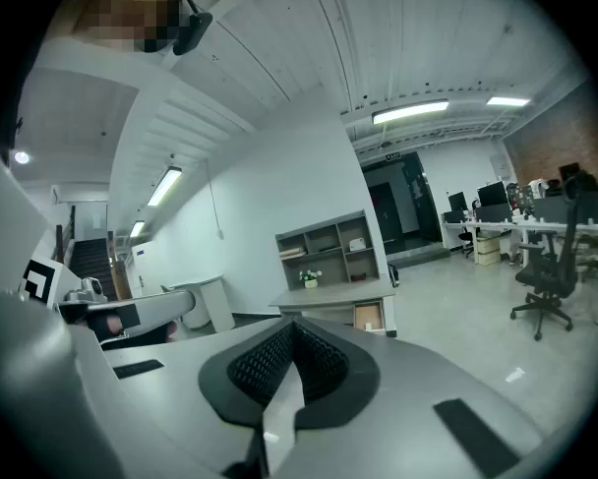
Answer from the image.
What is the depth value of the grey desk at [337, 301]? 3.1 feet
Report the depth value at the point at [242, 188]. 5.5 feet
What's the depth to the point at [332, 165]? 4.2 feet
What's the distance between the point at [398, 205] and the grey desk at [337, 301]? 13.7 feet
